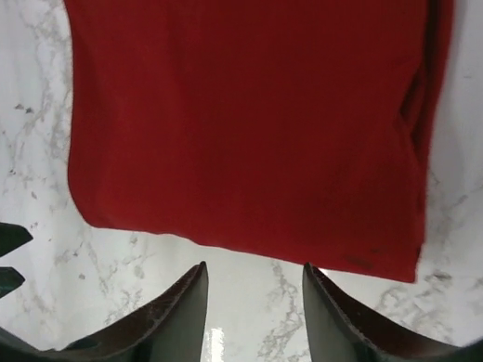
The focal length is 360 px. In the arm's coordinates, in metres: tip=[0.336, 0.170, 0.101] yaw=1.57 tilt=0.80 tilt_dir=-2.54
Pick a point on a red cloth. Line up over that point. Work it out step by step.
Red cloth: at (262, 127)
Spot straight below the gripper: (299, 247)
Gap right in the image: about -0.020 m
Gap up in the image: about 0.059 m
Image right, in the arm's axes = (cos(yaw), sin(yaw)) = (cos(1.57), sin(1.57)) = (0.001, 1.000)
Image up, in the arm's axes = (-sin(yaw), cos(yaw)) = (-1.000, 0.001)
Move = gap right * image right + gap up * image up = -0.020 * (0.001, 1.000) + 0.059 * (-1.000, 0.001) = (-0.059, -0.020) m
Goal = tip + move = (0.336, 0.170) + (-0.059, -0.020) = (0.277, 0.150) m
Length of the move = sqrt((-0.059)^2 + (-0.020)^2) = 0.062 m
Lined up before the move (within 0.02 m)? 0.062 >= 0.02, so no
